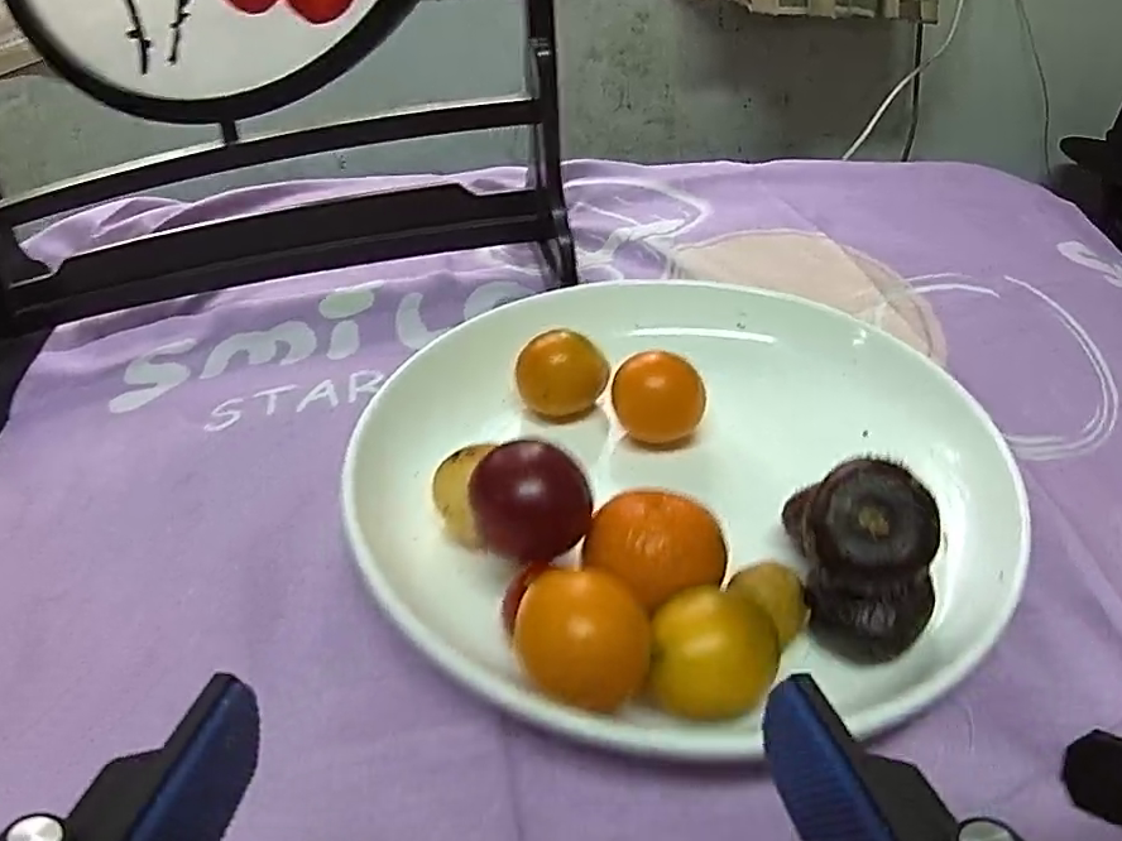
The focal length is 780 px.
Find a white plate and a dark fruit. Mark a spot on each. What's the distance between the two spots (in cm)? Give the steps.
White plate: pixel (806, 388), depth ≈ 33.6 cm
Dark fruit: pixel (532, 496), depth ≈ 22.8 cm
Difference across the image ≈ 13.8 cm
Depth difference = 33.6 - 22.8 = 10.8 cm
Straight-line distance = √(difference across the image² + depth difference²) = √(13.8² + 10.8²) = 17.5 cm
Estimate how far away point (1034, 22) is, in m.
0.861
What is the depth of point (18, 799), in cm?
20.4
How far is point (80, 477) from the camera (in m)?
0.324
